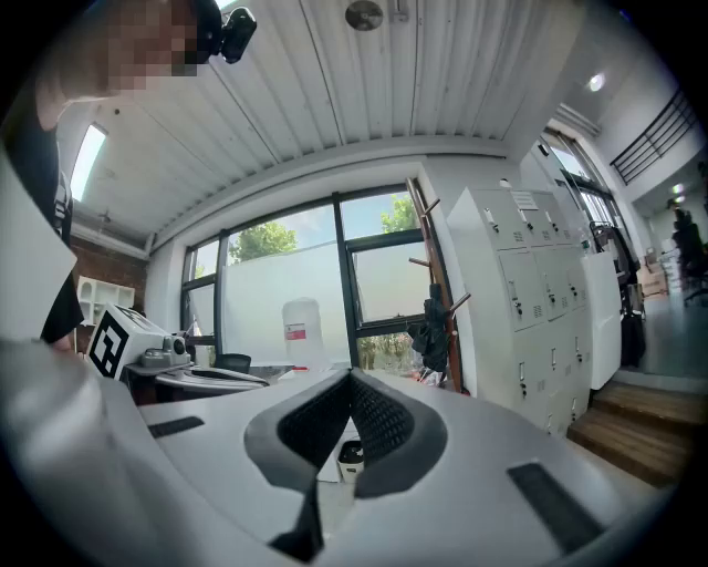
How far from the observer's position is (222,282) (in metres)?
1.81

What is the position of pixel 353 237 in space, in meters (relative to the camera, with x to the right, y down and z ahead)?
(-0.005, -0.506, 1.696)

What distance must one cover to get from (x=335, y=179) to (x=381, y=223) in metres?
0.66

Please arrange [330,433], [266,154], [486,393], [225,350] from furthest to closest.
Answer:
[225,350] → [266,154] → [486,393] → [330,433]

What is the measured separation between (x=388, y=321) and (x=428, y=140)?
1.90 m

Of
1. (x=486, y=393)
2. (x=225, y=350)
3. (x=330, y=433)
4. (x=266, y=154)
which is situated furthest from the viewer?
(x=225, y=350)

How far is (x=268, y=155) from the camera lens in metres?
1.39

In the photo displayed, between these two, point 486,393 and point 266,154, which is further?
point 266,154

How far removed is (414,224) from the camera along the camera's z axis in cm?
165.4

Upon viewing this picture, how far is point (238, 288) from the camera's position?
69.31 inches

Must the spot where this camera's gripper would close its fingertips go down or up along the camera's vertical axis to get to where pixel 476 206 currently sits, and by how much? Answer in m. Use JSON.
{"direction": "up", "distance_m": 0.527}

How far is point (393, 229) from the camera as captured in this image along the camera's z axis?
5.462 feet

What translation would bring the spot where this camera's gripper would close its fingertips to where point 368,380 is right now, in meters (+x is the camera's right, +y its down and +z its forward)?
(0.016, 0.005, -0.012)

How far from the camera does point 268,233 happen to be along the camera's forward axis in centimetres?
183.5

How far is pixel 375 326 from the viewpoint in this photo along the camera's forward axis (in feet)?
4.76

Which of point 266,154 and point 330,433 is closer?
point 330,433

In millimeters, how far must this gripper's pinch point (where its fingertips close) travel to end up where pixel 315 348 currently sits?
1015

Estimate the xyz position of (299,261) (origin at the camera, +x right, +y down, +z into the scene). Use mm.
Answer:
(-572, -254, 1691)

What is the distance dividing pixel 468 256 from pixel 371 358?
1.19 metres

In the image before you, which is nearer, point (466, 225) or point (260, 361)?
point (466, 225)

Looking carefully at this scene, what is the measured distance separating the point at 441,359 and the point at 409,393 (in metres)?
0.50

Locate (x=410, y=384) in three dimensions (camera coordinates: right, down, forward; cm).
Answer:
(3.2, 5.6, 8.5)

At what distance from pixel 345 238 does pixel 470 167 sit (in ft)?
5.12

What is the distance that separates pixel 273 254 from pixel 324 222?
0.68 metres

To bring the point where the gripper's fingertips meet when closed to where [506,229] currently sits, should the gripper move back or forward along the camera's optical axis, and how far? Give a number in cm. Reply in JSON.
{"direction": "forward", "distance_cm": 64.7}

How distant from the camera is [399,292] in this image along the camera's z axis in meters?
1.63

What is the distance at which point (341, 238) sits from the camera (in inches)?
63.40
